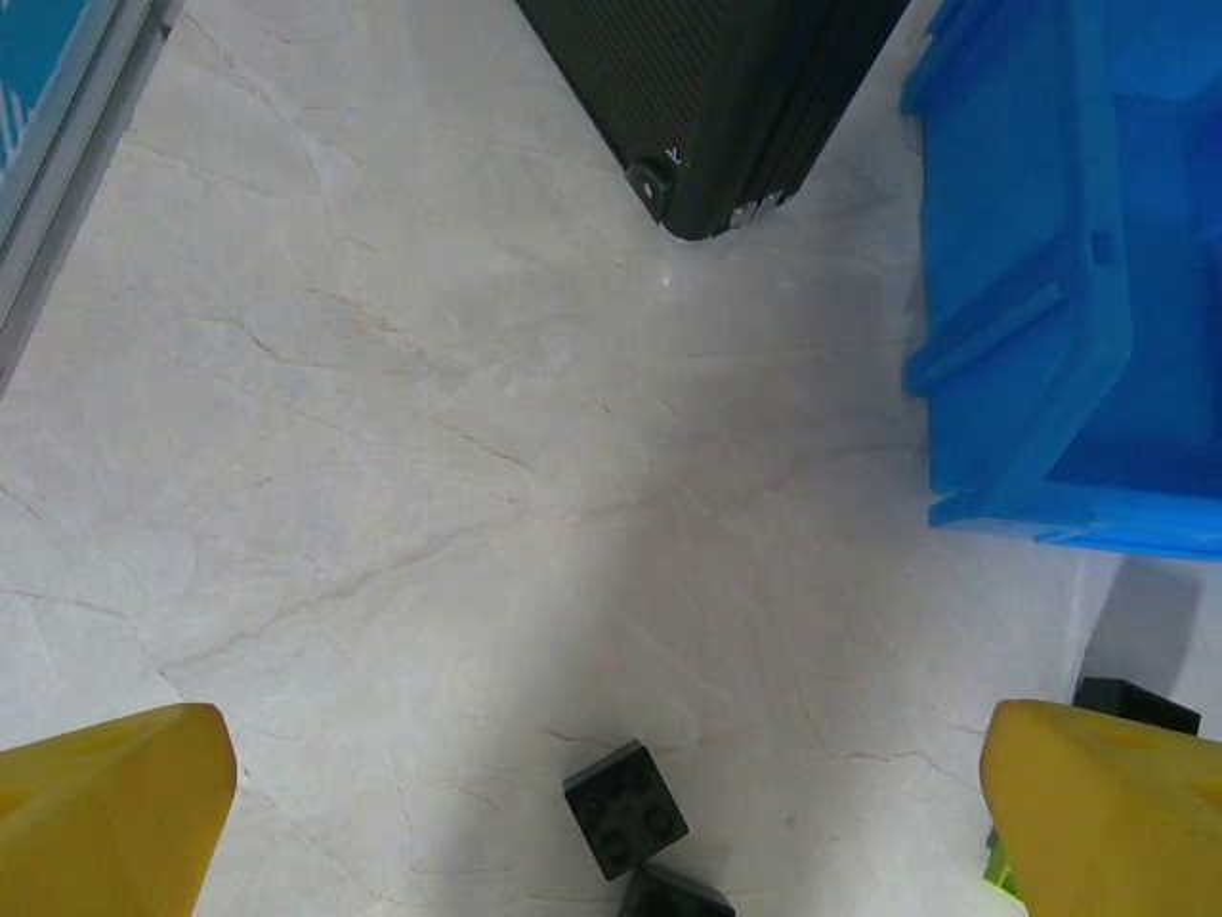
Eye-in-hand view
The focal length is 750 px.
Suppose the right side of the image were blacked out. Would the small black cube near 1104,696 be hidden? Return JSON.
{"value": "yes"}
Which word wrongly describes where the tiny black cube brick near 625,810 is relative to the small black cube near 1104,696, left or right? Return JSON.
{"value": "right"}
